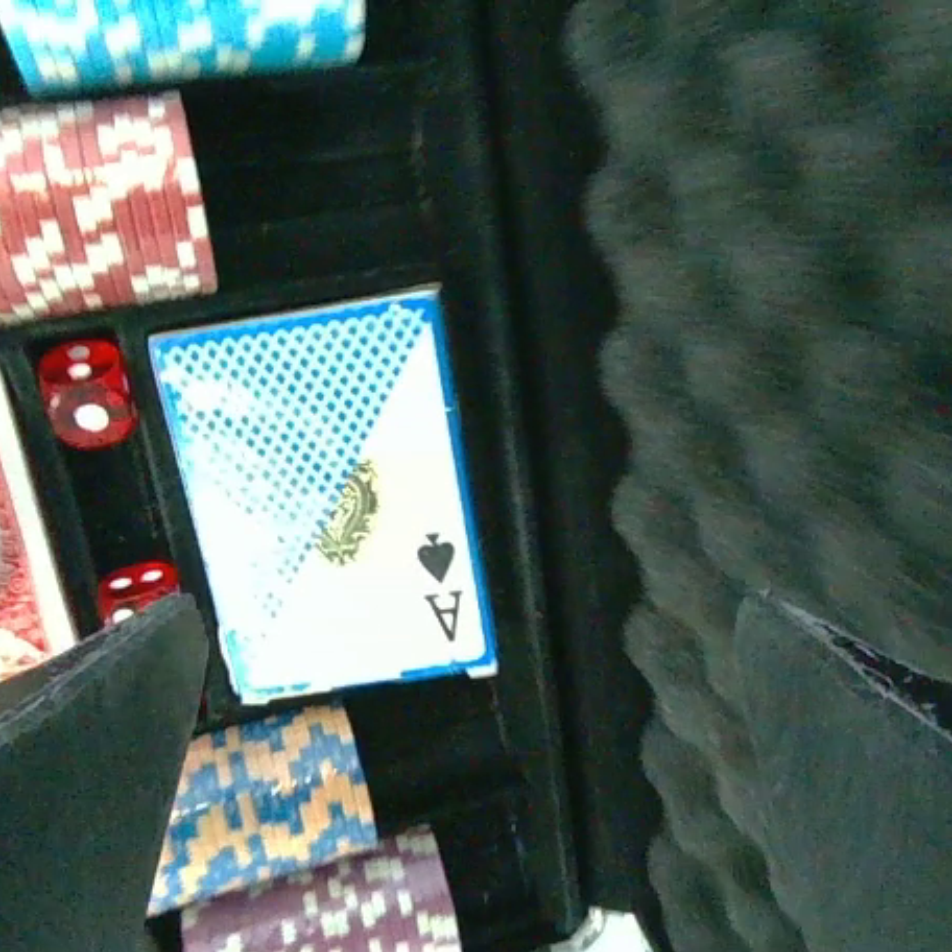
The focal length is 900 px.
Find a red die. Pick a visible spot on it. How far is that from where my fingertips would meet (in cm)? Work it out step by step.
Where the fingertips would meet: pixel (464, 610), depth ≈ 14.9 cm
Red die: pixel (82, 381), depth ≈ 19.3 cm
Forward = object depth − fingertip depth = 19.3 − 14.9 = 4.4 cm
Right of the fingertips ≈ -8.3 cm
Down from the fingertips ≈ -4.4 cm
Distance = √(forward² + right² + down²) = √(4.4² + (-8.3)² + (-4.4)²) = 10.4 cm
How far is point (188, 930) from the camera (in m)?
0.224
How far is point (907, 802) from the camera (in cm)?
8.8
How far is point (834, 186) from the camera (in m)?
0.153
